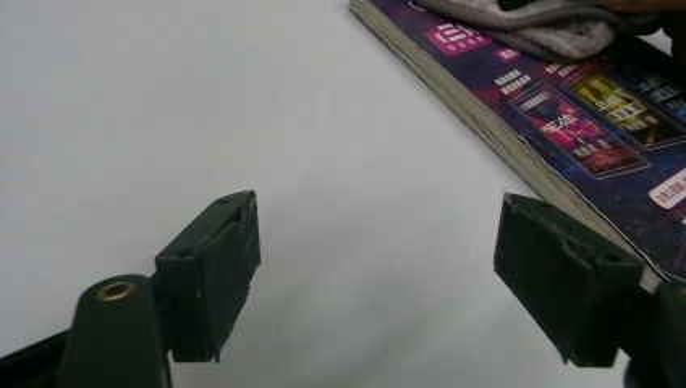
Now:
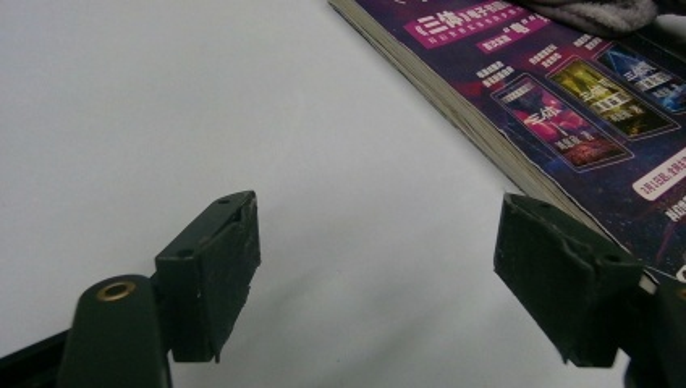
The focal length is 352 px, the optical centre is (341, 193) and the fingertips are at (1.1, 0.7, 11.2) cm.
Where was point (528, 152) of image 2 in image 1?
[547, 159]
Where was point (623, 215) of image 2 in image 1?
[641, 222]
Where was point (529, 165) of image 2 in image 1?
[549, 172]
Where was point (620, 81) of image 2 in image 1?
[635, 91]
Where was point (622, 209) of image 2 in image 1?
[639, 216]
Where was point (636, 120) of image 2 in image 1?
[651, 130]
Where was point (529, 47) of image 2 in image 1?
[545, 57]
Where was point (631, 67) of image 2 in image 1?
[646, 78]
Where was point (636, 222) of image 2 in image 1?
[653, 229]
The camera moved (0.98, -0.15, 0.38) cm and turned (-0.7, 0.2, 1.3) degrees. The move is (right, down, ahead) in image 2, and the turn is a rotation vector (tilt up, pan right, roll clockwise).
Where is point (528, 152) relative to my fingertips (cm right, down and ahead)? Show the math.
In image 1: (547, 159)
Lens distortion: small
Without the rotation = (547, 159) rotated by (0.7, -0.2, -1.3) degrees = (545, 150)
Disparity in x = 545 − 528 = 17 px
Pixels from centre = 545 − 341 = 204 px
Depth = (focal length × move right − pixels from centre × move ahead) / disparity = (352 × 0.98 − 204 × 0.38) / 17 = (344.96 − 77.52) / 17 = 267.44 / 17 = 15.7 cm
Right of the camera = (x − centre x) × depth / focal length = (528 − 341) × 15.7 / 352 = 8.3 cm
Down from the camera = (y − centre y) × depth / focal length = (152 − 193) × 15.7 / 352 = -1.8 cm
Offset = (right, down, depth) − fingertips = (8.3, -1.8, 15.7) − (1.1, 0.7, 11.2) = (7.2, -2.5, 4.5) cm
Would the fingertips close on that exact spot? no
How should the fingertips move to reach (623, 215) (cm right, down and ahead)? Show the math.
In image 1: (641, 222)
Lens distortion: small
Without the rotation = (641, 222) rotated by (0.7, -0.2, -1.3) degrees = (639, 211)
Disparity in x = 639 − 623 = 16 px
Pixels from centre = 639 − 341 = 298 px
Depth = (focal length × move right − pixels from centre × move ahead) / disparity = (352 × 0.98 − 298 × 0.38) / 16 = (344.96 − 113.24) / 16 = 231.72 / 16 = 14.5 cm
Right of the camera ≈ 11.8 cm
Down from the camera ≈ 0.9 cm
Offset = (right, down, depth) − fingertips = (11.8, 0.9, 14.5) − (1.1, 0.7, 11.2) = (10.7, 0.2, 3.3) cm
Would the fingertips close on that exact spot? no
